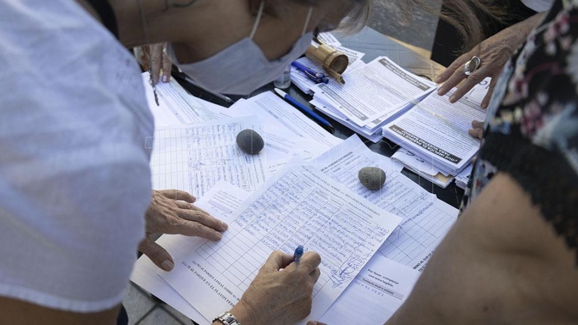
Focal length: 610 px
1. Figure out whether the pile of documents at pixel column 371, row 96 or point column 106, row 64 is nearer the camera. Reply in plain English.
Point column 106, row 64 is nearer the lens.
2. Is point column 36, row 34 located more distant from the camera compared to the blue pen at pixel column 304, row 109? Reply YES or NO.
NO
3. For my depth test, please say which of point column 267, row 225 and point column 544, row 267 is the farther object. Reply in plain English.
It's point column 267, row 225.
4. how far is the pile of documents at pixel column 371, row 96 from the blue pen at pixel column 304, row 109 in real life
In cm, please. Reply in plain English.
They're about 12.0 centimetres apart.
